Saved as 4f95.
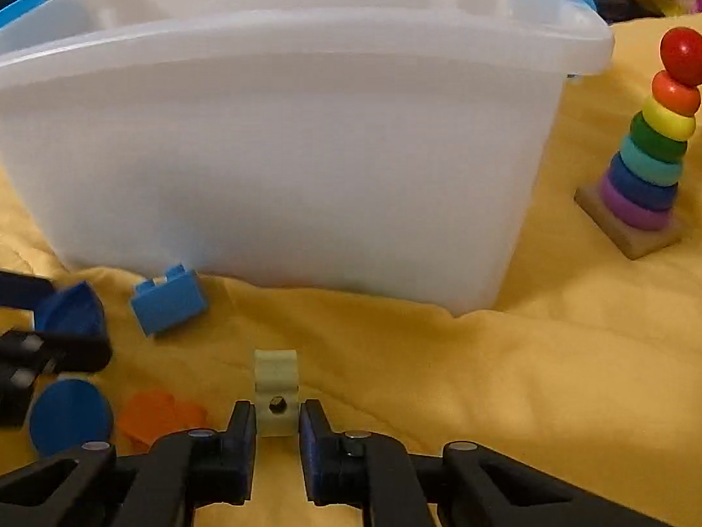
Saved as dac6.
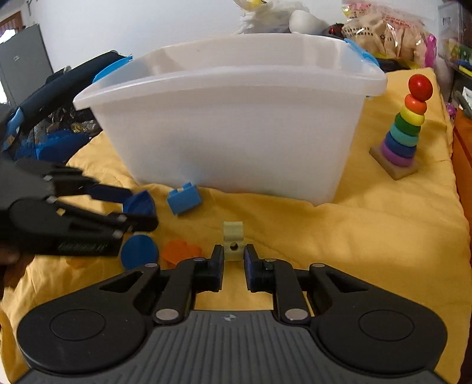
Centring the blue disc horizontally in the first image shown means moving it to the left.
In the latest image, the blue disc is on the right.
